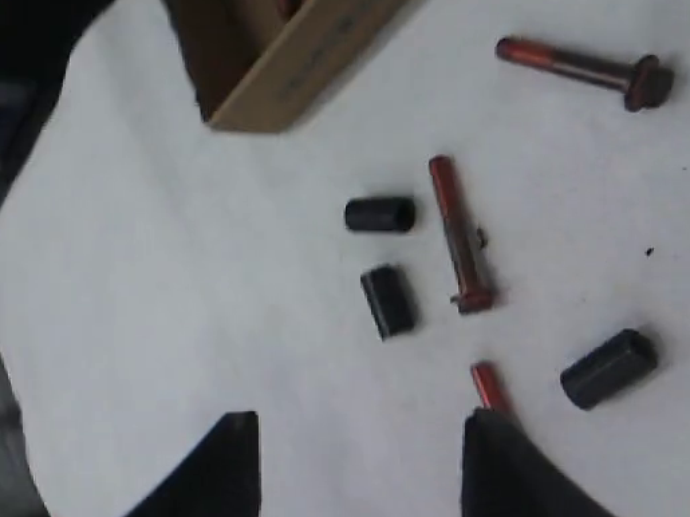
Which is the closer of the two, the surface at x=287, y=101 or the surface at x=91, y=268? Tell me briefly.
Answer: It looks like the surface at x=287, y=101 is nearer.
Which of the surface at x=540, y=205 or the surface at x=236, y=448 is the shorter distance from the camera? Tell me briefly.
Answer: The closer one is the surface at x=236, y=448.
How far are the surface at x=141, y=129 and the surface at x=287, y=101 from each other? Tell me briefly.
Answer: The distance is about 20.6 cm.
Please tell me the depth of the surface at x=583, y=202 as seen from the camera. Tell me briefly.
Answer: It's roughly 27.1 cm from the lens.
